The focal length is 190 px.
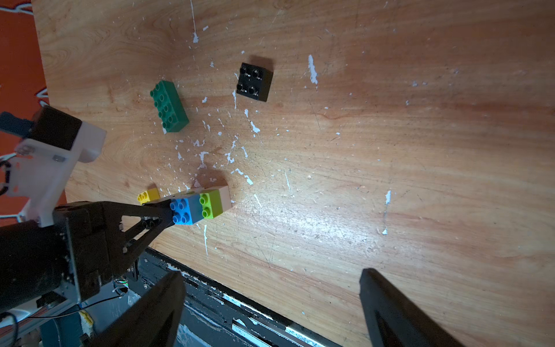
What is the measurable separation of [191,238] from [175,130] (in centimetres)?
17.1

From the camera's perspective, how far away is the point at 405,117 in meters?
0.172

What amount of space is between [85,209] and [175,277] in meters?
0.138

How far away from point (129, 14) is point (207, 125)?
23.5 centimetres

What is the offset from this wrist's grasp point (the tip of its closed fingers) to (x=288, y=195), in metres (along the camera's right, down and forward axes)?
(0.020, -0.021, 0.141)

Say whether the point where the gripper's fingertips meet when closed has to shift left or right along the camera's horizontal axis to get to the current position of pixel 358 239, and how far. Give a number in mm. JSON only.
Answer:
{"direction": "right", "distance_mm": 91}

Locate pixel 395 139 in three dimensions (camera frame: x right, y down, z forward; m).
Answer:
(0.113, -0.025, 0.177)

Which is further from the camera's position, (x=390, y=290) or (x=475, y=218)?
(x=475, y=218)

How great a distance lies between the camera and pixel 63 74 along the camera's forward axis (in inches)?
18.41

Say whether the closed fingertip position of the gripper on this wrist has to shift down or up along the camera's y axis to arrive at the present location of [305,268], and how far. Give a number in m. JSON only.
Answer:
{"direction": "down", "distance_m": 0.065}

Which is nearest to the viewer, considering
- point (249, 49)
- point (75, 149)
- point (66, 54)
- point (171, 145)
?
point (75, 149)

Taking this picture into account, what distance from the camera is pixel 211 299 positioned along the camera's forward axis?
13.42 inches

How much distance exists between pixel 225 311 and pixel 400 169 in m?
0.335

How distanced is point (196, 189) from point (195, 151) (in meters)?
0.053

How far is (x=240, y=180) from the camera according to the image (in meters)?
0.267

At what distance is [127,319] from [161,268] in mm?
407

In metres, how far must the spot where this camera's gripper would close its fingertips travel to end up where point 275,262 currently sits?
0.178

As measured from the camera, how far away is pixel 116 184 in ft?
1.407

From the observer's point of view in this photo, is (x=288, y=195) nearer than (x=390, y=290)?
No

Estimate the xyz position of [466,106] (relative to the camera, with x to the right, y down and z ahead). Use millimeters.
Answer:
(154, -46, 152)

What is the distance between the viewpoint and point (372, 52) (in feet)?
0.575

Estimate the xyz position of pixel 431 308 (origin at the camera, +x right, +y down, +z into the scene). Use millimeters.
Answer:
(151, 123, 184)

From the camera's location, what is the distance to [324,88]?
0.199m

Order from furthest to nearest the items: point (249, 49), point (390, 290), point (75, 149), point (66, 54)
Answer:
1. point (66, 54)
2. point (249, 49)
3. point (75, 149)
4. point (390, 290)

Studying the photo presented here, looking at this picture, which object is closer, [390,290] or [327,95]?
[390,290]

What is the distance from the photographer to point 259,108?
9.32 inches

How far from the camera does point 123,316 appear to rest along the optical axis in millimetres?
67
